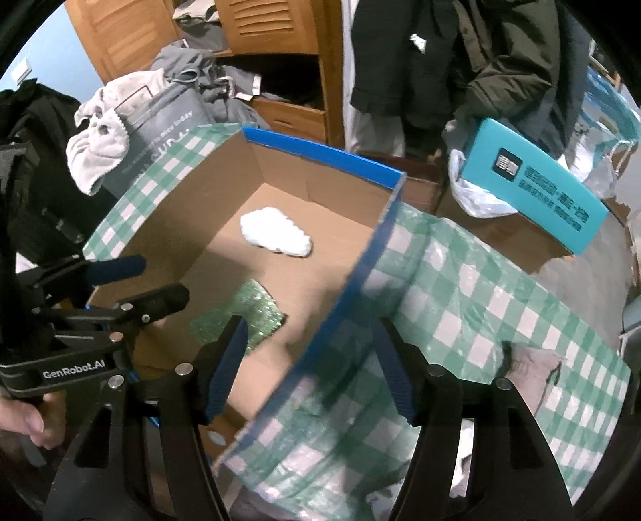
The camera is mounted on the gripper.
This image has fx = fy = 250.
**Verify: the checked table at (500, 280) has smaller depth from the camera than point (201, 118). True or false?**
True.

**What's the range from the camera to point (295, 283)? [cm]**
29.6 cm.

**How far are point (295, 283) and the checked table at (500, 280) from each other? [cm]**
26.8 cm.

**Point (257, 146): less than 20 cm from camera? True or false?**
False.

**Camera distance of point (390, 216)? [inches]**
8.6 in.

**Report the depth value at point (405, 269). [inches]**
10.8 in.

